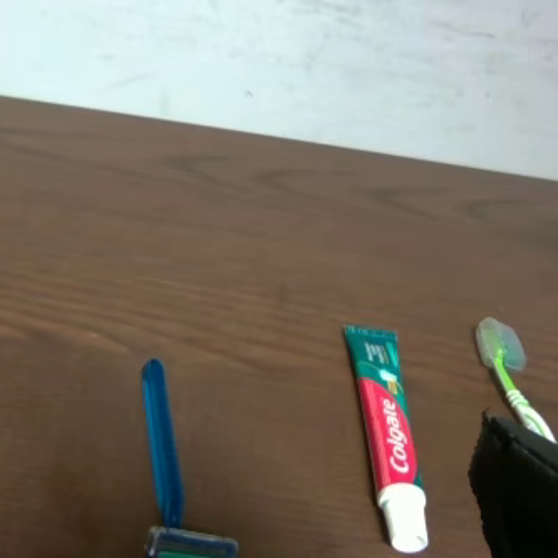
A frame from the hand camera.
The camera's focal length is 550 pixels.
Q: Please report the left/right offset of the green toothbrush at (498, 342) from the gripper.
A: right: 19.3 centimeters
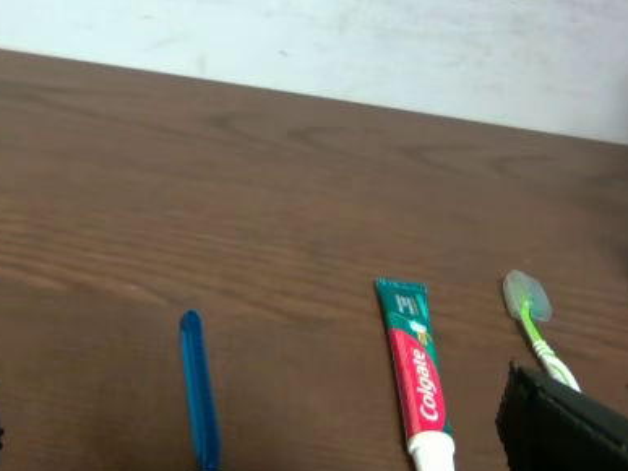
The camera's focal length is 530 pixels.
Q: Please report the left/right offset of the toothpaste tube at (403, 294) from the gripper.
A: right: 10.6 centimeters
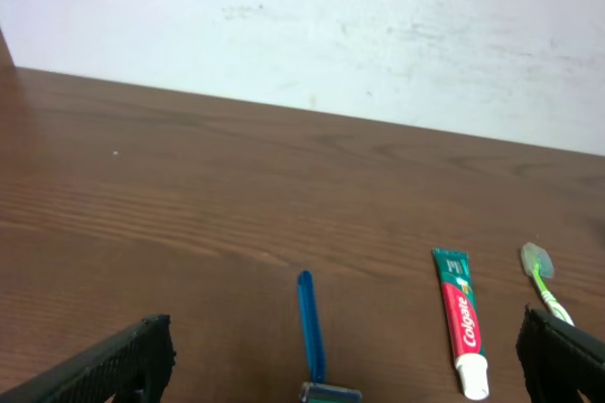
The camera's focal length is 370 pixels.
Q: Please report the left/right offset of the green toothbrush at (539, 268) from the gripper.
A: right: 19.3 centimeters
